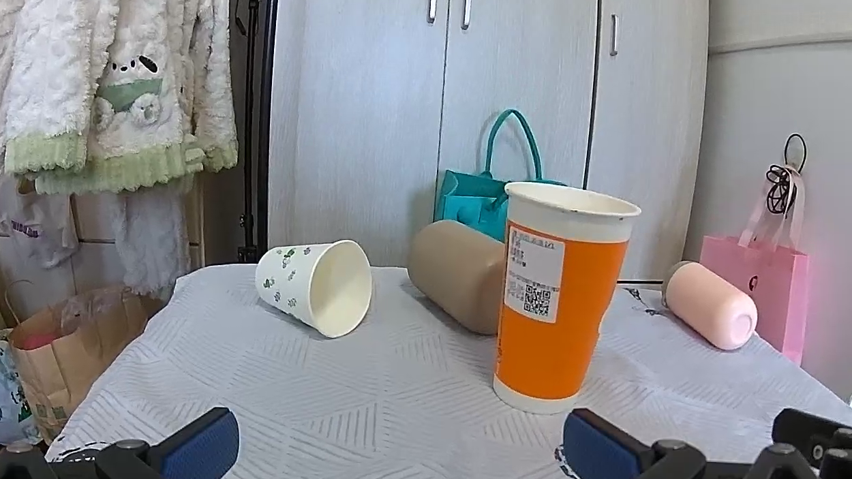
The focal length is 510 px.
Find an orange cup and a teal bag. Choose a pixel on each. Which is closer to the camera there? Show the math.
Orange cup: pixel (568, 237), depth ≈ 25.1 cm
Teal bag: pixel (474, 200), depth ≈ 84.7 cm
Compare the depths: 25.1 < 84.7
Closer to the camera: orange cup
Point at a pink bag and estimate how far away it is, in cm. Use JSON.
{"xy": [773, 271], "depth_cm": 77.4}
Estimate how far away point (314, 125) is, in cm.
94.5
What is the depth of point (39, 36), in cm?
44.3
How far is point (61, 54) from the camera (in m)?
0.453
